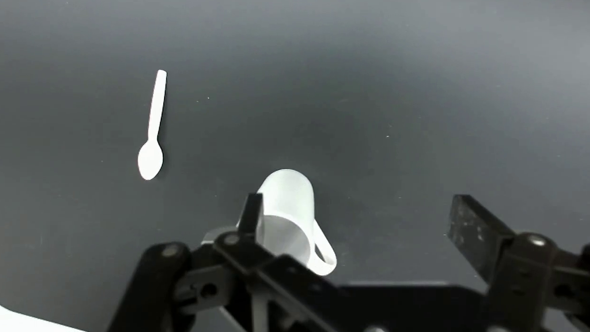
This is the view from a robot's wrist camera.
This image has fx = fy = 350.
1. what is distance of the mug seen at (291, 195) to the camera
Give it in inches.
15.0 in
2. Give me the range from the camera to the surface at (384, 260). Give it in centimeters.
49.9 cm
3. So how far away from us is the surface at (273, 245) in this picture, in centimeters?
33.6 cm
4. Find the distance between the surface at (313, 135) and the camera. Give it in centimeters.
44.0 cm
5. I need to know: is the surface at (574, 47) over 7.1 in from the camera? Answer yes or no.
Yes
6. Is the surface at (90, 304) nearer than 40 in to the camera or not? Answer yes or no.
Yes
